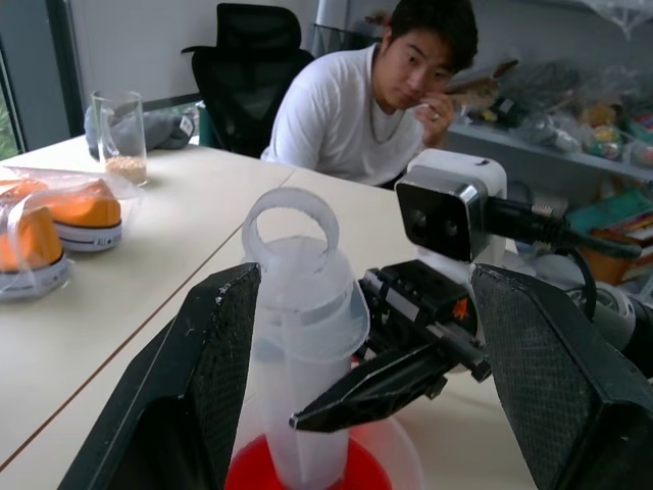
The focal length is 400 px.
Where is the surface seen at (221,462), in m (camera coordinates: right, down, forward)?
(-0.019, 0.038, 0.070)

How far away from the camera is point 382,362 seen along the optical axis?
16.6cm

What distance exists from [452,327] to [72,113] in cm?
102.9

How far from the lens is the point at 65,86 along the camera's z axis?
88.0 cm

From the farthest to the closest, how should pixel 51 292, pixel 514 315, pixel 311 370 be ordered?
pixel 51 292
pixel 311 370
pixel 514 315

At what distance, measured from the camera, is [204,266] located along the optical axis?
44.1cm

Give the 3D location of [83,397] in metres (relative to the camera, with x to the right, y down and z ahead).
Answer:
(-0.179, 0.111, 0.288)

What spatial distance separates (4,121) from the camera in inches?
36.96

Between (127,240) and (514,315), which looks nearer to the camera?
(514,315)

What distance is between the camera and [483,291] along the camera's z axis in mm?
99

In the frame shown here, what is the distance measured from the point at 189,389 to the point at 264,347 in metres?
0.092

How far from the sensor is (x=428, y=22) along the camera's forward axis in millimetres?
814

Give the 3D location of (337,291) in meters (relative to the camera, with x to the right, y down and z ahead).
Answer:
(0.003, 0.016, 0.144)

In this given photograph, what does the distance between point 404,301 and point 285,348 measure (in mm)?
73

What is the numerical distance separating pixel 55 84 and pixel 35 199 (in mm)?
707

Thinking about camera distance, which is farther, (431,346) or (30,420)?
(30,420)

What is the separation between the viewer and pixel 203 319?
70 mm

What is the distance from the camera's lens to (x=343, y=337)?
0.147 m

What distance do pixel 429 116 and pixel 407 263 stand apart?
757 mm

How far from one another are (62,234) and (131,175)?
19.5 centimetres

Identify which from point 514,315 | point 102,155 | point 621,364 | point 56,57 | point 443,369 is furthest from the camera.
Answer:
point 56,57

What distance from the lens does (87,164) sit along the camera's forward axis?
1.981 feet
